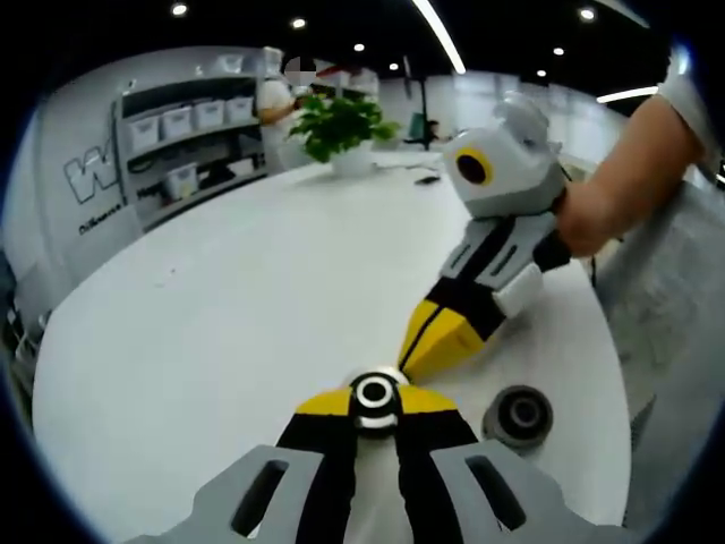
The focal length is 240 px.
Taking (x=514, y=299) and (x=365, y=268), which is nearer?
(x=514, y=299)

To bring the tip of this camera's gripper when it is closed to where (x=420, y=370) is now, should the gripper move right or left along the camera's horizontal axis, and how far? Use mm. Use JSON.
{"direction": "right", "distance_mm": 25}

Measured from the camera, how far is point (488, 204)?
0.492 feet

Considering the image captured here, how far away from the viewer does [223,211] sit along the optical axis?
595 mm

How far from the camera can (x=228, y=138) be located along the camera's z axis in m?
2.040

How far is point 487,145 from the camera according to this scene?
4.60 inches

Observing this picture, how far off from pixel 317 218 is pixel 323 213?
0.027m

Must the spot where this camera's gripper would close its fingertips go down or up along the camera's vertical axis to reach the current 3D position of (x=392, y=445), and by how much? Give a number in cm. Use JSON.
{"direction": "down", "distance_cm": 3.3}

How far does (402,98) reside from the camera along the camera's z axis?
4151 mm

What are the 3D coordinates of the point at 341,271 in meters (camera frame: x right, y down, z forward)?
(-0.033, -0.009, 0.263)

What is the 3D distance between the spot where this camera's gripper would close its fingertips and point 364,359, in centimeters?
4.8

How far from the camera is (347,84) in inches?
110.96

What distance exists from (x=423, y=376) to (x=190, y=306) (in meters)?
0.260

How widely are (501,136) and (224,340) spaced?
0.259m

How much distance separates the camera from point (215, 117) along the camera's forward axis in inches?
55.41

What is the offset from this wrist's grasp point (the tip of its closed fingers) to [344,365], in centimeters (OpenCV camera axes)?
(-2.2, 0.1, 4.4)

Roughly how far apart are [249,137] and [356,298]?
3034 mm

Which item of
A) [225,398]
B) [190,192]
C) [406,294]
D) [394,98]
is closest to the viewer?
[225,398]

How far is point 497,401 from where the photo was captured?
109 mm

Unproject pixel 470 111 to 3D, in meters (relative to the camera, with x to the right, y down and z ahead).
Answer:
(2.092, -3.539, 3.882)

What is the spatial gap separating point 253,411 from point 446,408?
122 mm

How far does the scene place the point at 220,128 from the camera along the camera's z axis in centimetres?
147.4

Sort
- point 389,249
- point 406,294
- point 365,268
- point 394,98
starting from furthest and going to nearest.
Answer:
point 394,98 > point 389,249 > point 365,268 > point 406,294

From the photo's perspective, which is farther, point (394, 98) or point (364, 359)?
point (394, 98)

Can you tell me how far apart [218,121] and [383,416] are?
7.827 ft

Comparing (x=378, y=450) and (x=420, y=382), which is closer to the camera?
(x=378, y=450)

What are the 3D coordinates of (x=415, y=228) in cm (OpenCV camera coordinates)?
(6.5, -7.6, 34.9)
